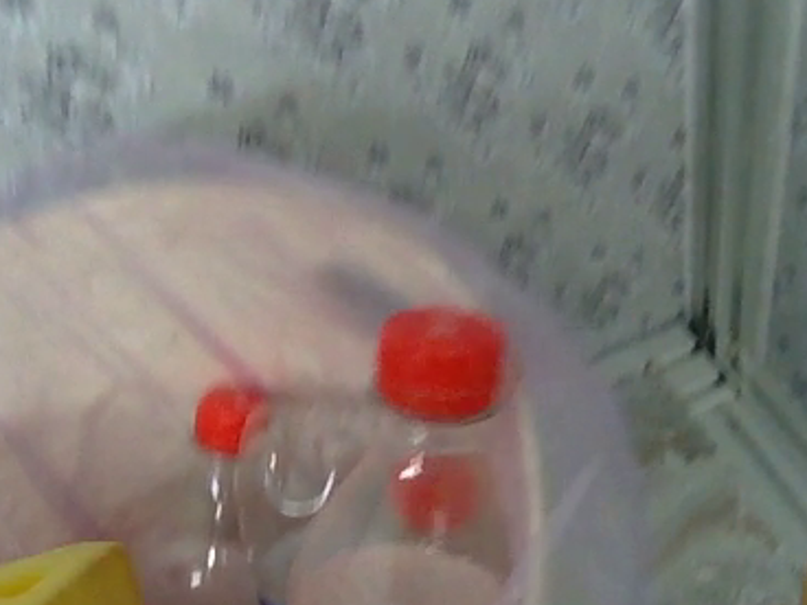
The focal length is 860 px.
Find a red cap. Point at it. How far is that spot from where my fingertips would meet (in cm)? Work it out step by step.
Where the fingertips would meet: at (473, 581), depth ~ 9.3 cm
Red cap: at (439, 354), depth ~ 19.6 cm
Forward = object depth - fingertip depth = 19.6 - 9.3 = 10.3 cm
Right of the fingertips ~ -0.6 cm
Down from the fingertips ~ -1.3 cm
Straight-line distance = sqrt(forward**2 + right**2 + down**2) = sqrt(10.3**2 + (-0.6)**2 + (-1.3)**2) = 10.4 cm
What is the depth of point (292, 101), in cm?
39.6
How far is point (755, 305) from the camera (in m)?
0.57
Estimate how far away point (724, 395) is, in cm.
56.6
